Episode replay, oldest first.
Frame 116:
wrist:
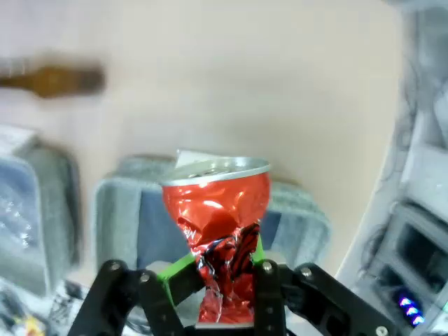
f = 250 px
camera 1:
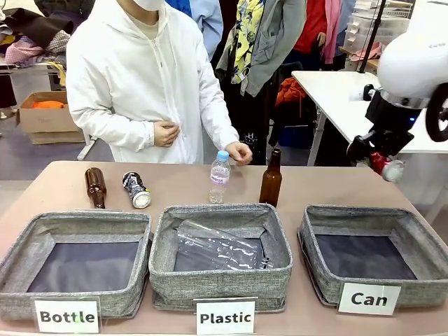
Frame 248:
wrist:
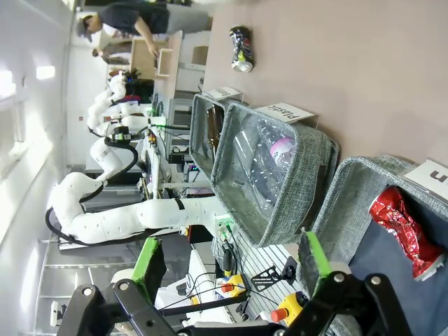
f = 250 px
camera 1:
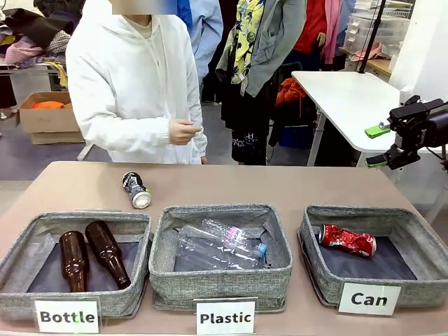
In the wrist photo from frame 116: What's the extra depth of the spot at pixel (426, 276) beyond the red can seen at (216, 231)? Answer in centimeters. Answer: 89.7 centimetres.
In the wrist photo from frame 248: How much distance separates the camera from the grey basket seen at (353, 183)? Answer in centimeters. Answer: That's 33.0 centimetres.
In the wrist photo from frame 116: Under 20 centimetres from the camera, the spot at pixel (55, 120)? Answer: No.
